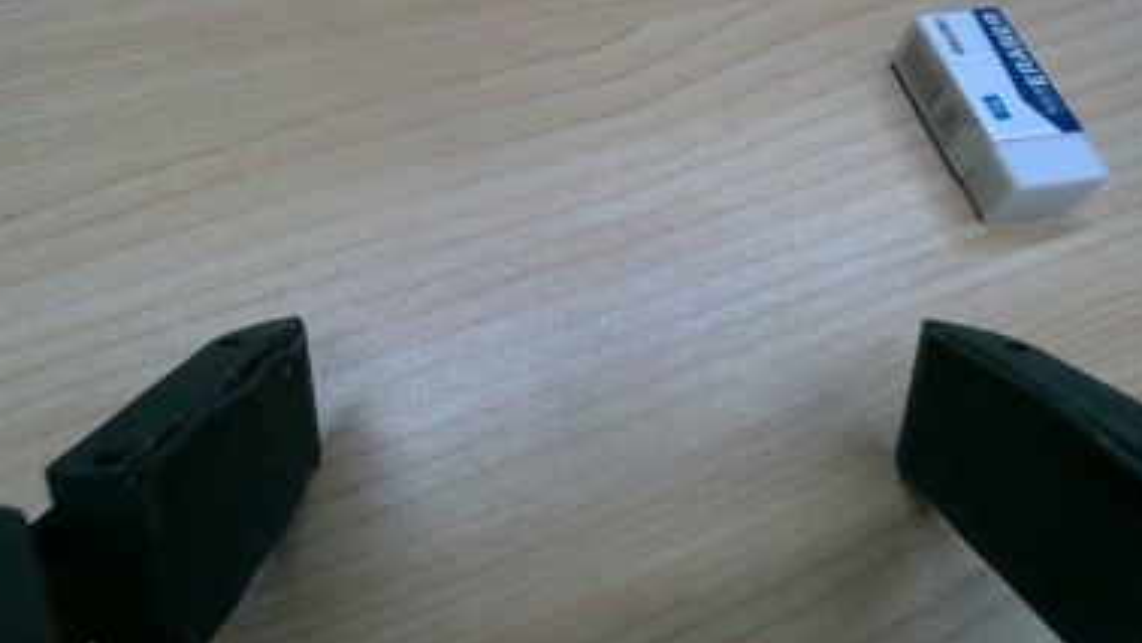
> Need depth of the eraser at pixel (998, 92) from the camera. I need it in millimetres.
It's about 117 millimetres away.
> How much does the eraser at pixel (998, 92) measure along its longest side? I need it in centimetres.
Best guess, 4.4 centimetres.
